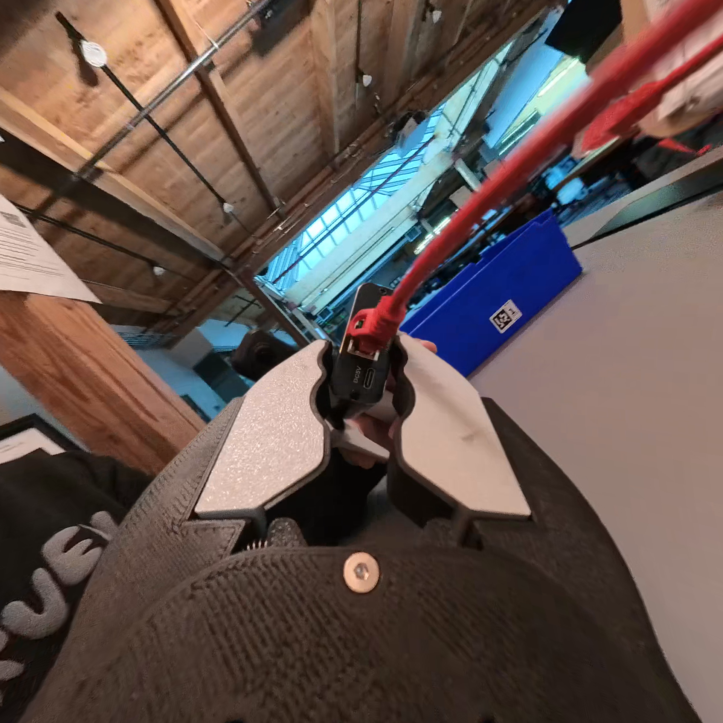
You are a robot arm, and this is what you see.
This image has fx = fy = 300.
Is the grey table seen at (645, 371) nearer the camera than the small power socket seen at (369, 379), or is it the reverse? Format: JSON
Answer:
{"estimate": "small power socket"}
Tell me whether the surface at (208, 9) is closer to the camera than the surface at (434, 415). Format: JSON
Answer:
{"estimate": false}
I want to know how far the surface at (482, 242) is from the camera. (Unit: meters) Round it. Format: JSON
Answer:
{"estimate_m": 3.40}
The surface at (72, 183) is how far from the camera, in meters? Round it. Format: JSON
Answer:
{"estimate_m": 2.13}
Tell me the distance between the grey table seen at (645, 371) and the small power socket seen at (369, 379). (Unit: meters) Round it. Format: JSON
Answer:
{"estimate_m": 0.21}
